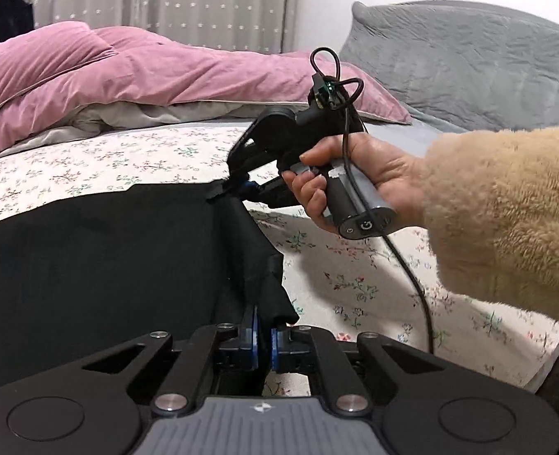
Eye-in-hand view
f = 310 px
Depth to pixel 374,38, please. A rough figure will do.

About 54 in

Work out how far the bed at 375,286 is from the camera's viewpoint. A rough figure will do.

About 11 in

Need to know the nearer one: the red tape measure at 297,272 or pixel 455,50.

No red tape measure in view, so I can't say.

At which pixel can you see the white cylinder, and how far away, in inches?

I can't see the white cylinder here.

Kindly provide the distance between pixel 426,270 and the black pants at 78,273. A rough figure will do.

About 14 in

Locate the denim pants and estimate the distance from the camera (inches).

I can't find the denim pants in this picture.

